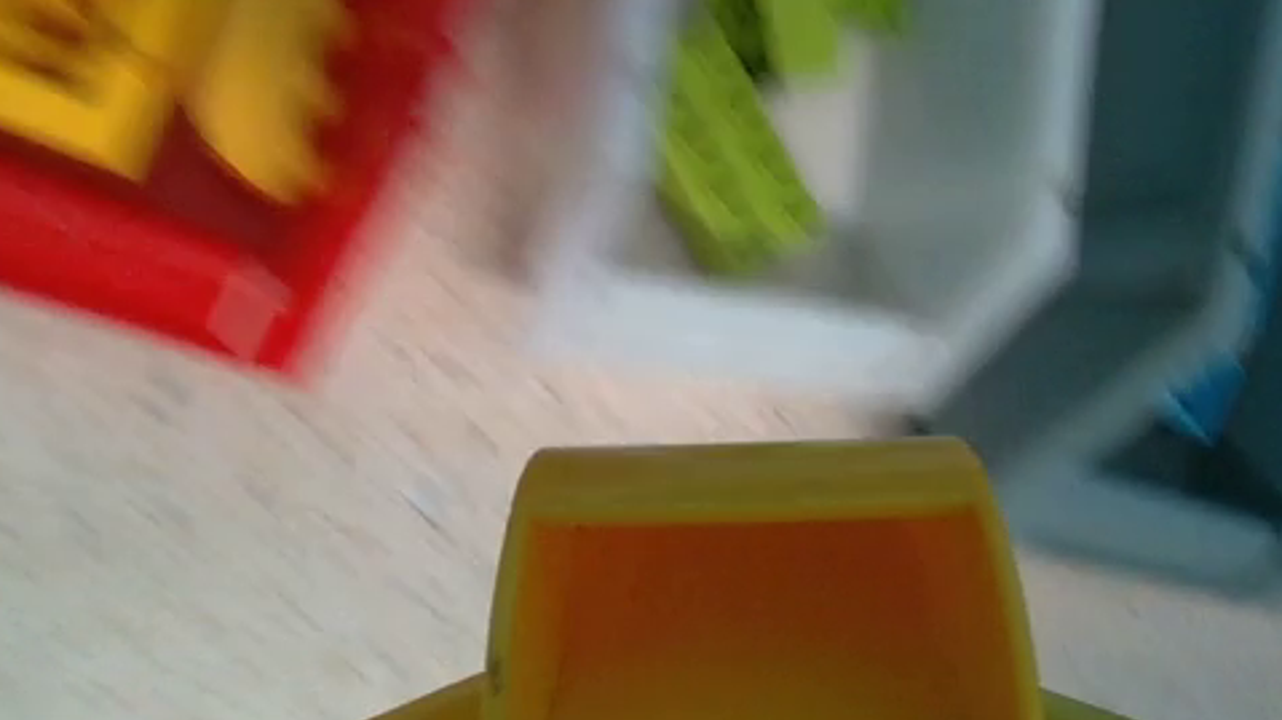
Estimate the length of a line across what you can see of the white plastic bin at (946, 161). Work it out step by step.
True span ≈ 13.7 cm
Edge pixels: (553, 11), (1094, 66)
Span in pixels = √((1094 - 553)² + (66 - 11)²) = 544 px
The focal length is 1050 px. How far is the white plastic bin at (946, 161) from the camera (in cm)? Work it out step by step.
Depth = focal length × true span / span in pixels = 1050 × 13.7 / 544 = 26.4 cm
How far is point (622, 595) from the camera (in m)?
0.071
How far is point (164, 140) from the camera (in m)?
0.206
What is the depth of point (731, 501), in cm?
6.2
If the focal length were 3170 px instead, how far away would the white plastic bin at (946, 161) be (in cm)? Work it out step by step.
Depth = focal length × true span / span in pixels = 3170 × 13.7 / 544 = 79.8 cm
